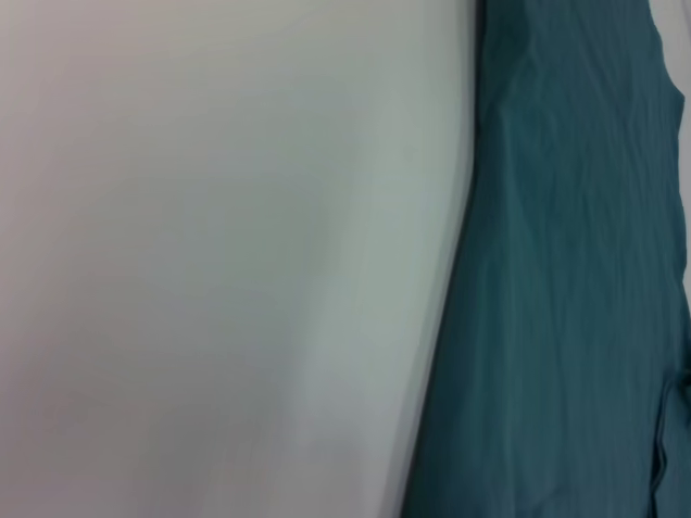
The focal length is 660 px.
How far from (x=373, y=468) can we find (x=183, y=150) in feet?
0.345

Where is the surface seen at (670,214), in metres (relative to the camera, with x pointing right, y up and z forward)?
(0.333, 0.046, 0.689)

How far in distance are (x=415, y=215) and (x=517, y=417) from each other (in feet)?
0.334

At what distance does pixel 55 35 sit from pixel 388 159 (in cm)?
12.0

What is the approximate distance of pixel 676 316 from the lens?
0.634m

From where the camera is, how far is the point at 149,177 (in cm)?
13.5

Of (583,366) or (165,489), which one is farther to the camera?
(583,366)

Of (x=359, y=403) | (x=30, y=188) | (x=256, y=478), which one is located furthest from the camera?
(x=359, y=403)

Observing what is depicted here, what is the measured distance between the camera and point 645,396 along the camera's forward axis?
49.2 centimetres

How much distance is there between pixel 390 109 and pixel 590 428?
0.233 metres

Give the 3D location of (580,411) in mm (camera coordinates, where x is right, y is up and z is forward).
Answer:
(125, -81, 356)

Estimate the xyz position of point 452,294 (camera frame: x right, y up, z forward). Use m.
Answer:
(0.040, -0.013, 0.248)

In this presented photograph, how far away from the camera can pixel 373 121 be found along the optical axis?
21.5cm

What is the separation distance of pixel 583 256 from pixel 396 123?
0.216 meters

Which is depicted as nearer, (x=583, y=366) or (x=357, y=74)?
(x=357, y=74)

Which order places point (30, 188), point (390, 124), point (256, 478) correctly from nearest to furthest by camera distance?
point (30, 188) < point (256, 478) < point (390, 124)

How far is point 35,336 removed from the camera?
111 millimetres

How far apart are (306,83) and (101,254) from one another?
0.086 meters

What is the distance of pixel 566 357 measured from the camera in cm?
34.6

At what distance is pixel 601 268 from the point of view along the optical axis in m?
0.427

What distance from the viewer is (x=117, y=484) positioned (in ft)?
0.395

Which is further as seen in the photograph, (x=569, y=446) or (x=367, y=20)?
(x=569, y=446)

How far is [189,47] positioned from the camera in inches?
5.85
